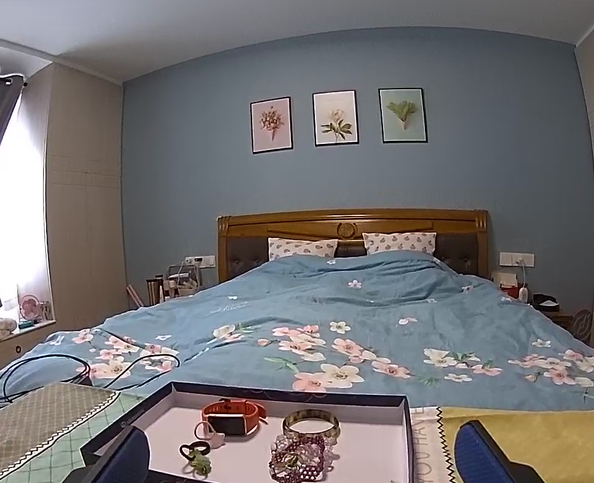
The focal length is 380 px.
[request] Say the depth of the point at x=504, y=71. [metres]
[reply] 2.197
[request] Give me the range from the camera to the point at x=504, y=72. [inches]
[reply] 86.5
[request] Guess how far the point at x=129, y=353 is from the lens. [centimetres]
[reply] 100.2
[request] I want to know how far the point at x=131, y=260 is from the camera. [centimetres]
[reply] 298.5
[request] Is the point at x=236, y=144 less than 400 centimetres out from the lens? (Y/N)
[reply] Y
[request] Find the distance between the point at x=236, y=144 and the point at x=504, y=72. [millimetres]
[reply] 2006
